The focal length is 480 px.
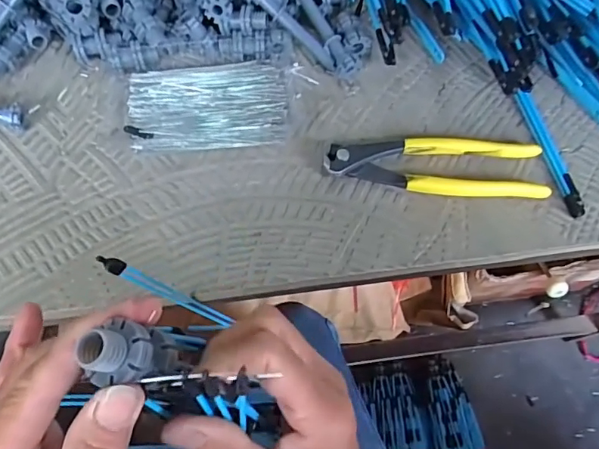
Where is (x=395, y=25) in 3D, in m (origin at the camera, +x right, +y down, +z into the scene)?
(0.074, -0.155, 0.375)

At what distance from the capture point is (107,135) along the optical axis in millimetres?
371

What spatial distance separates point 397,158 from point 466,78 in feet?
0.339

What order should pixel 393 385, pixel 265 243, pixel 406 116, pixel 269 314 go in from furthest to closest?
pixel 393 385, pixel 406 116, pixel 265 243, pixel 269 314

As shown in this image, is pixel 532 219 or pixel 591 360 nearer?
pixel 532 219

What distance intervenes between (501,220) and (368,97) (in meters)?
0.144

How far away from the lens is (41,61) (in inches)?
15.84

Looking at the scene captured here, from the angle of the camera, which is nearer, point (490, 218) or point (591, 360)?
point (490, 218)

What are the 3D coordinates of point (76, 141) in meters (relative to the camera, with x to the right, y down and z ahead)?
(-0.171, -0.063, 0.370)

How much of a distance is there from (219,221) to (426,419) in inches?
29.24

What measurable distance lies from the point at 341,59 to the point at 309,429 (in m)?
0.297

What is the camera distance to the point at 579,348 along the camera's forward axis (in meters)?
1.030

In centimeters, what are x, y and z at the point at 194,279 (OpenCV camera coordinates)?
(-7.2, 3.8, 33.2)

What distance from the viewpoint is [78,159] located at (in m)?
0.364

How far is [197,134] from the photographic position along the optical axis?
37.8 cm

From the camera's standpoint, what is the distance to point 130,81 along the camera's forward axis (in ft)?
1.273

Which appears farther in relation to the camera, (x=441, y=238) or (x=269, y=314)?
(x=441, y=238)

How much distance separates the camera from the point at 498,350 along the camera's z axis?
1031 millimetres

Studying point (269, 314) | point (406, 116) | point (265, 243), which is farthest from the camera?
point (406, 116)

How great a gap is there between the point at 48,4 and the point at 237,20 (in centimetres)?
14.9

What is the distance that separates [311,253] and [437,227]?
9.4 centimetres

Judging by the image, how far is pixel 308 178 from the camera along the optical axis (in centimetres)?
36.5

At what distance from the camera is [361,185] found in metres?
0.366
